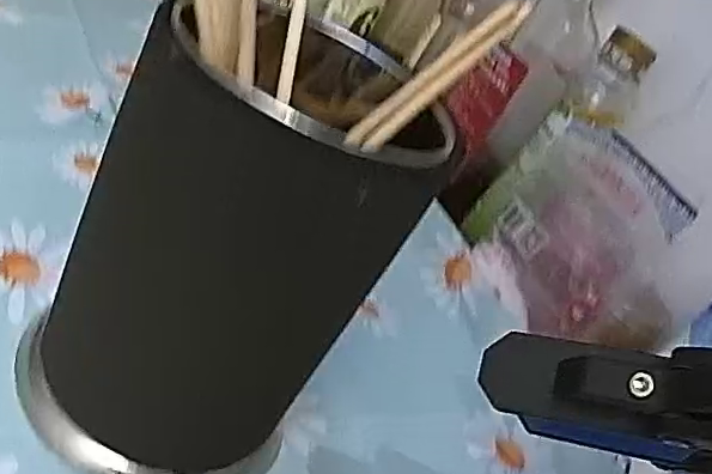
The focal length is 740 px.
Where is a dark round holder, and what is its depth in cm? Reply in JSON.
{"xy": [229, 243], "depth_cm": 20.9}
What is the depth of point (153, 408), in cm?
25.8
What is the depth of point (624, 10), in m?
0.462
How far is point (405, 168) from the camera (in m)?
0.197
